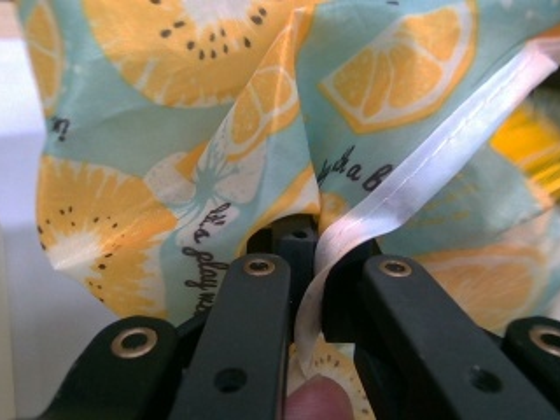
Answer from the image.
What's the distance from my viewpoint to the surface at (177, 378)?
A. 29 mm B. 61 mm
B. 61 mm

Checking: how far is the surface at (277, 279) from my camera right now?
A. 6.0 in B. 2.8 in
B. 2.8 in

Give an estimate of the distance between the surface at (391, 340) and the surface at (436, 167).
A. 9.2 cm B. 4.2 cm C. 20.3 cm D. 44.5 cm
B. 4.2 cm

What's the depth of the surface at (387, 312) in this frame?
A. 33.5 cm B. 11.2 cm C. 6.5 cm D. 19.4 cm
C. 6.5 cm

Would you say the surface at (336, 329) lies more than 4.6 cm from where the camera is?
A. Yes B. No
A. Yes

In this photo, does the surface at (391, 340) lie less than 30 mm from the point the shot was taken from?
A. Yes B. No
B. No

